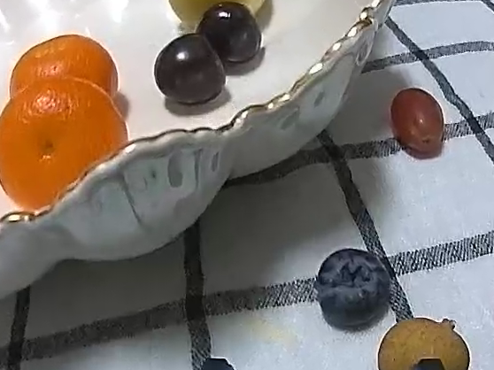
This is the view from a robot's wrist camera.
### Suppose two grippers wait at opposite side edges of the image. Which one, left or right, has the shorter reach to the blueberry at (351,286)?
right

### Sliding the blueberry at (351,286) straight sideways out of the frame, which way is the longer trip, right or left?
left

